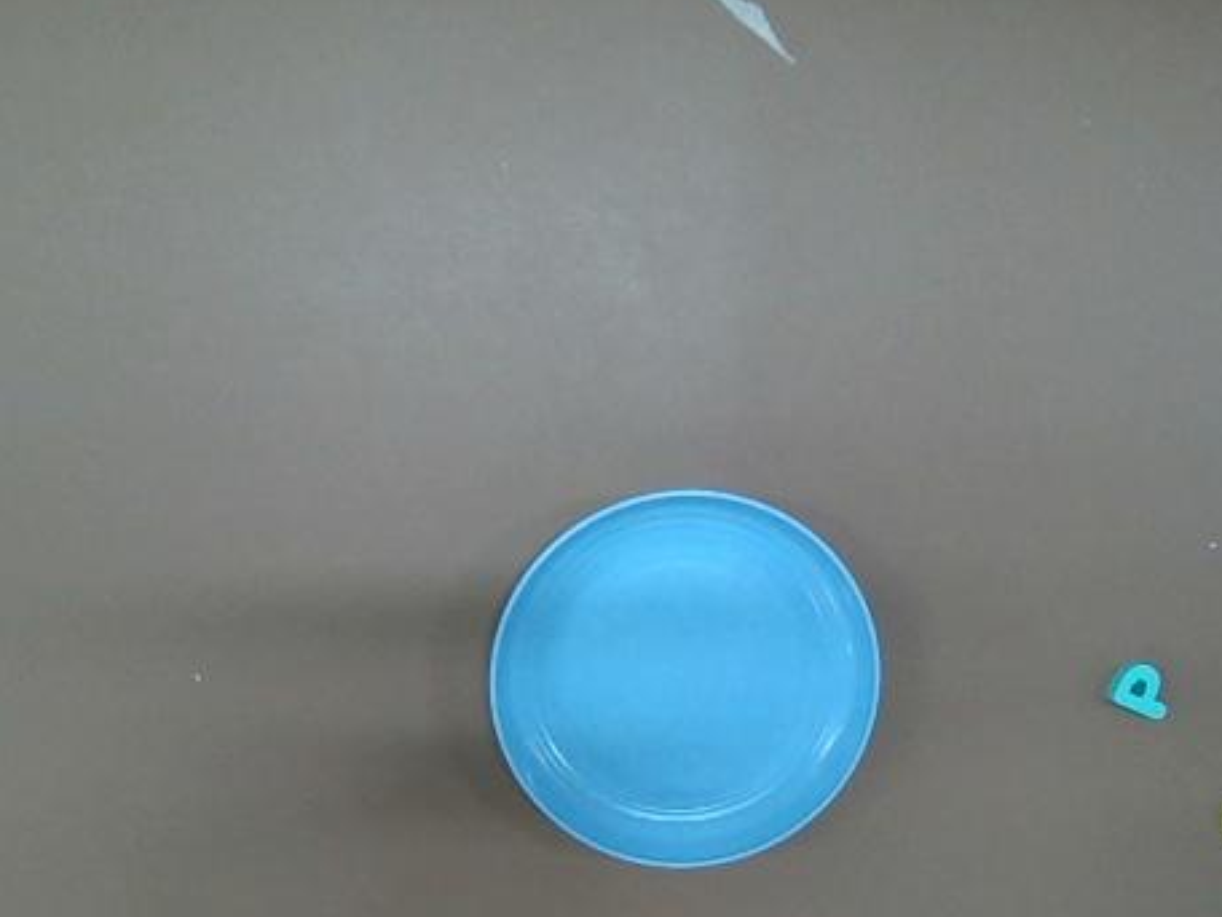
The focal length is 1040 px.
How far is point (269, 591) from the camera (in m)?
0.534
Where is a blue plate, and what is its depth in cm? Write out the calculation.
Location: (690, 666)
Endpoints: (491, 678), (880, 678)
Apparent size = 880 − 491 = 389 px
Real size ≈ 19.6 cm
Depth = focal length × real size / apparent size = 1040 × 19.6 / 389 = 52.4 cm
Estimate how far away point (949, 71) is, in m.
0.500
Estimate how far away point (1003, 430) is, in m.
0.530
